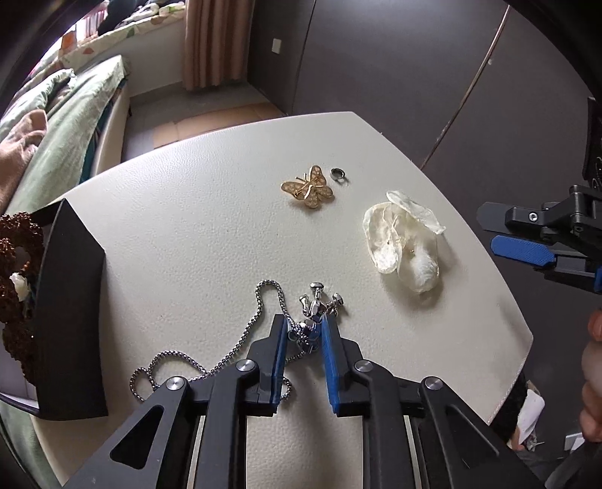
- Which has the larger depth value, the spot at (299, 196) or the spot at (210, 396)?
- the spot at (299, 196)
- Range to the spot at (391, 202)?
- 17.2 cm
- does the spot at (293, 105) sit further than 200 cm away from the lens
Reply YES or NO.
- NO
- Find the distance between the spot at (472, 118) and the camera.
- 34.6 cm
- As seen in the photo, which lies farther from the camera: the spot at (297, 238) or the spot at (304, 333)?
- the spot at (297, 238)
